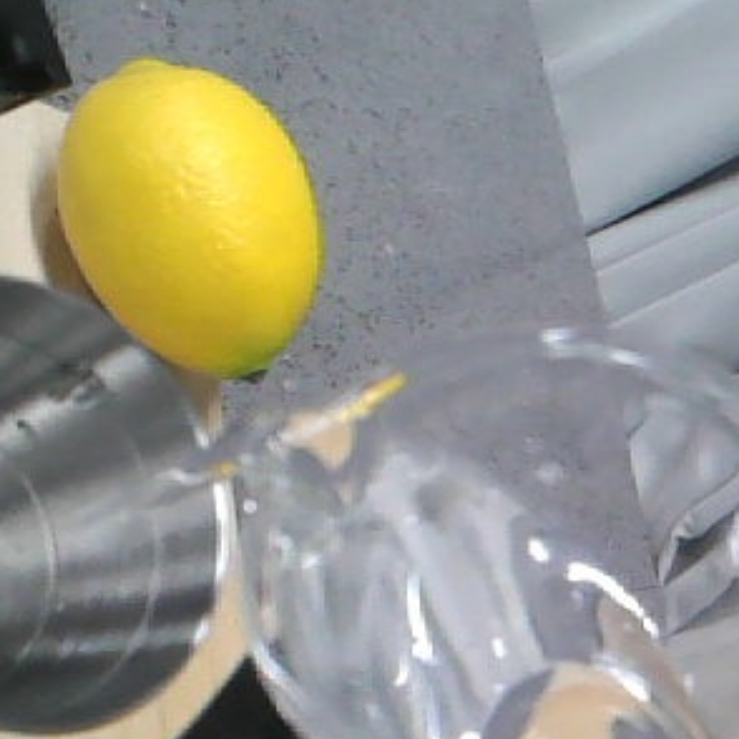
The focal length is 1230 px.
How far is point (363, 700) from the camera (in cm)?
12.0
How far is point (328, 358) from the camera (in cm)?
45.3
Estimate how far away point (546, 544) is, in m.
0.129
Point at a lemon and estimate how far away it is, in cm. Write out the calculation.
Pixel: (187, 209)
Endpoints: (79, 101), (300, 321)
Span in the image = sqrt((300 - 79)**2 + (321 - 101)**2) = 312 px
Actual span ~ 7.8 cm
Distance = focal length * actual span / span in the image = 1230 * 7.8 / 312 = 30.8 cm
